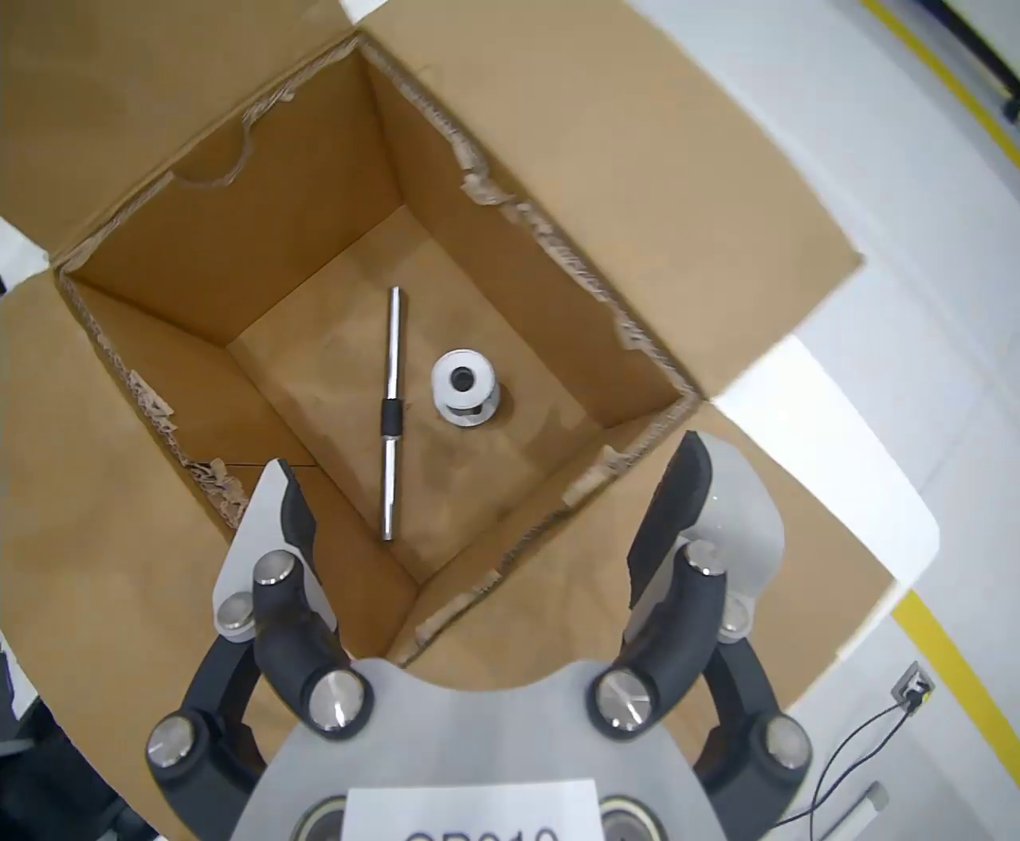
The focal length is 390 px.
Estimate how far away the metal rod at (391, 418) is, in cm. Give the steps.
Actual size ≈ 22.4 cm
Edge pixels: (388, 541), (396, 287)
Apparent size = √((396 − 388)² + (541 − 287)²) = 254 px
Distance = focal length × actual size / apparent size = 390 × 22.4 / 254 = 34.4 cm
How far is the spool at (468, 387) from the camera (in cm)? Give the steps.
Actual size ≈ 4.9 cm
Edge pixels: (433, 391), (498, 384)
Apparent size = √((498 − 433)² + (391 − 384)²) = 65 px
Distance = focal length × actual size / apparent size = 390 × 4.9 / 65 = 29.4 cm
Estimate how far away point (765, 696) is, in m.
0.073
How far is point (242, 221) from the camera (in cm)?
26.6
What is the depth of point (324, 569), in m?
0.235
